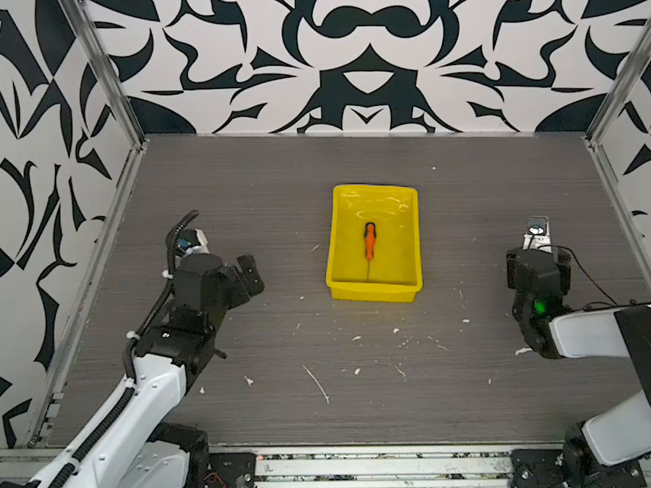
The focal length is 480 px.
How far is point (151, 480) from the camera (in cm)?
57.3
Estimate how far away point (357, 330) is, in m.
0.91
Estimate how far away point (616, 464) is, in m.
0.63
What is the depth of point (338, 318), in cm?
93.4
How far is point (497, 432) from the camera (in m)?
0.80
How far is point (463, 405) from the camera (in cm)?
82.8
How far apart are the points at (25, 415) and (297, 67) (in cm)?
86.0
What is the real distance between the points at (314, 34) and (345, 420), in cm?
77.5
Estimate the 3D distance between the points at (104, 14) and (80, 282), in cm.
57.0
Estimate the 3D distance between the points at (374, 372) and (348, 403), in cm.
7.0
